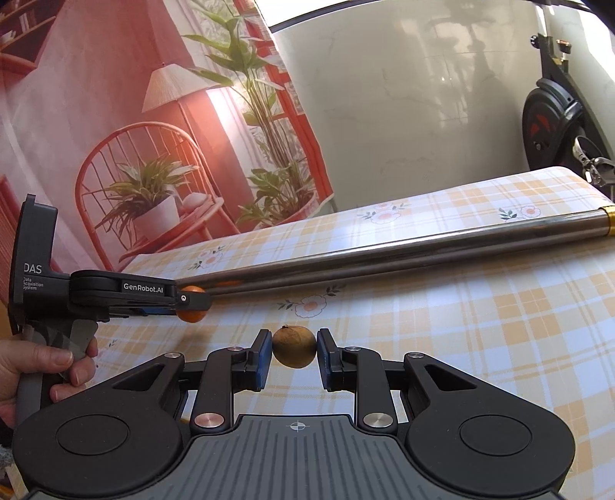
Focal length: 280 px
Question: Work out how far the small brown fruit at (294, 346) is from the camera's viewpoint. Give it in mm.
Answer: Around 129 mm.

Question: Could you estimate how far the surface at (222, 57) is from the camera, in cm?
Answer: About 75.1 cm from the camera.

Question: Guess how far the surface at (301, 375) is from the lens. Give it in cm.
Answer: Looks like 21.0 cm.

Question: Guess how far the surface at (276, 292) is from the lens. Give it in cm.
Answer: Looks like 30.6 cm.

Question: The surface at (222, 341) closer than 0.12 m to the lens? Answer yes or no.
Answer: No.

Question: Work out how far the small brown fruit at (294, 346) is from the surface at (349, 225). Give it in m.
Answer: Roughly 0.265 m.

